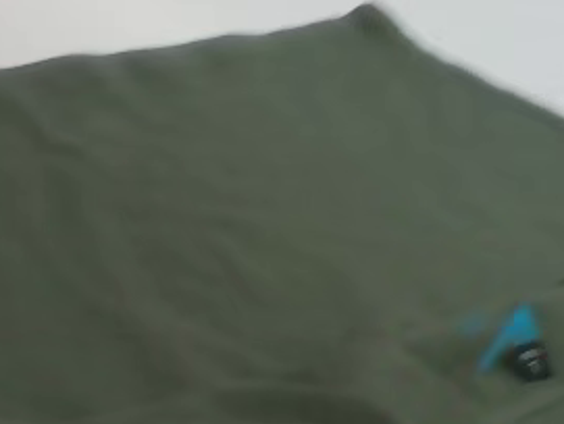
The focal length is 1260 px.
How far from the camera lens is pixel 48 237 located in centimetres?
43.2

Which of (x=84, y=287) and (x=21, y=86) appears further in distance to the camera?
(x=21, y=86)

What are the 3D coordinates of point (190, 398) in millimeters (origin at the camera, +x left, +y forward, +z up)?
(26, 360, -53)

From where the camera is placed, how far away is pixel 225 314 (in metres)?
0.41

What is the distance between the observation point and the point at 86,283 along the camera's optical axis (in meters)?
0.41

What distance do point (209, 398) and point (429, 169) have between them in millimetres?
217

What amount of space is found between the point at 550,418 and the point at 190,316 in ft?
0.38

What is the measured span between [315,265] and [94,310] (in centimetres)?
9.1

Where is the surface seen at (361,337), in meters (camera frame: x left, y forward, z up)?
(-0.026, 0.408, -0.041)

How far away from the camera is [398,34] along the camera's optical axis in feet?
2.24

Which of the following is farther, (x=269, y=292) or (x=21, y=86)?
(x=21, y=86)

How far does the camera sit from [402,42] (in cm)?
67.8

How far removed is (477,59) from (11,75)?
26.9 centimetres

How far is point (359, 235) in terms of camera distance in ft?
1.57

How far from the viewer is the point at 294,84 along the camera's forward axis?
0.60 metres

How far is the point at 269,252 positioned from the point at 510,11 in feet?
1.27

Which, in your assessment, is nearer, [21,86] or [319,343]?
[319,343]

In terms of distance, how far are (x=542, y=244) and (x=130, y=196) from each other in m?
0.16

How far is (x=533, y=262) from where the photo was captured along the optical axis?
489mm

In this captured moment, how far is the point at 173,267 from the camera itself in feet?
1.42

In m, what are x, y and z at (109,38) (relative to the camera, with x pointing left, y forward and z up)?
(0.082, 0.610, 0.083)
